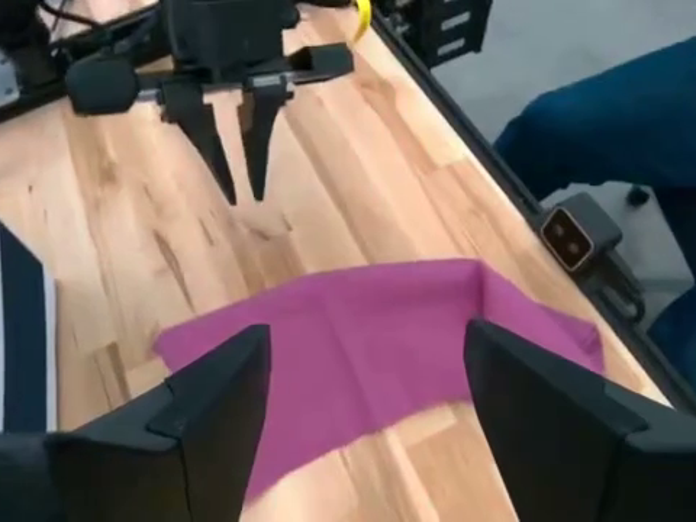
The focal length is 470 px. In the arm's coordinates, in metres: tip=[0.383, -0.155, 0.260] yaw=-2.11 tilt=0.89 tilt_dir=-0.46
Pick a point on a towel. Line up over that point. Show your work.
Towel: pixel (366, 355)
Spot straight below the gripper: (380, 478)
Offset right in the picture ≈ -0.007 m
Offset up in the picture ≈ 0.087 m
Picture right, in the arm's axes = (cos(yaw), sin(yaw)) = (cos(-2.11), sin(-2.11)) = (-0.513, -0.858)
Picture up, in the arm's axes = (-sin(yaw), cos(yaw)) = (0.858, -0.513)
Move = offset right * picture right + offset up * picture up = -0.007 * (-0.513, -0.858) + 0.087 * (0.858, -0.513) = (0.078, -0.039) m
Target = tip + move = (0.383, -0.155) + (0.078, -0.039) = (0.461, -0.194) m
Distance to move = sqrt(0.078^2 + (-0.039)^2) = 0.087 m
Lined up before moving (within 0.02 m)? 0.087 >= 0.02, so no
